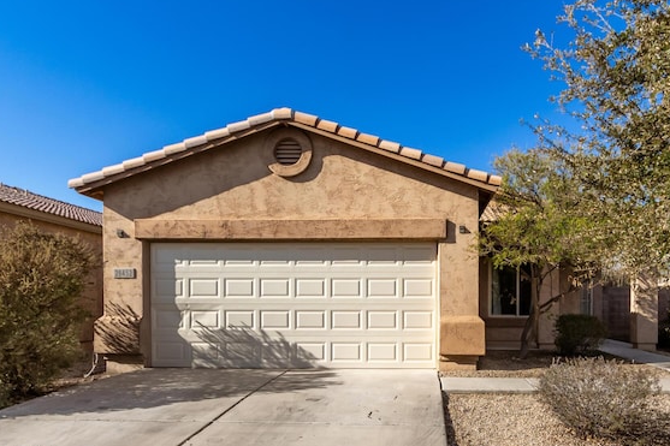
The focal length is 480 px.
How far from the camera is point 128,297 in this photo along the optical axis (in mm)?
9806

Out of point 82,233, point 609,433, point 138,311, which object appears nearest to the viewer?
point 609,433

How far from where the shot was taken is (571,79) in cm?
600

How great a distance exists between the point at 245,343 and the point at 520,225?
19.4 ft

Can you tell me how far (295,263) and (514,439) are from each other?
5.38m

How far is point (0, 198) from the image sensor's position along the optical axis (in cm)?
1182

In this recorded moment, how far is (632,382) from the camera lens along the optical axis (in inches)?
205

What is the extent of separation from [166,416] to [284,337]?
11.1ft

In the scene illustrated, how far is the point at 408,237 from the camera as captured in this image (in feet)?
30.4

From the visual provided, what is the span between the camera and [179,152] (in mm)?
9639

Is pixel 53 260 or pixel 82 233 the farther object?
pixel 82 233

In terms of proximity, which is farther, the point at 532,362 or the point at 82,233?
the point at 82,233

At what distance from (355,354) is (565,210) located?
4876 millimetres

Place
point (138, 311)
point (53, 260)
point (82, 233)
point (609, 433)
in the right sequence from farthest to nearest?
point (82, 233)
point (138, 311)
point (53, 260)
point (609, 433)

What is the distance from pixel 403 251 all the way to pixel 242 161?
375 centimetres

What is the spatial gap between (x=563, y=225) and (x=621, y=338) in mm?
8419

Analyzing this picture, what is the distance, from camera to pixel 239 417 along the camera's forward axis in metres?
6.42

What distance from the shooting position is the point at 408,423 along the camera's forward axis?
6024 mm

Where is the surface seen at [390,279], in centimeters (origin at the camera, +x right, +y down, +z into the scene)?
(112, 114, 954)

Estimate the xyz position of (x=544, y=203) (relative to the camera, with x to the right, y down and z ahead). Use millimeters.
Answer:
(4047, -373, 9040)

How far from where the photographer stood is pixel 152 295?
995cm

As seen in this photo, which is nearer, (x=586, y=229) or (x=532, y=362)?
(x=586, y=229)

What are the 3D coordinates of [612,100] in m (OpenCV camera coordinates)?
(3.40, -1.50, 5.68)
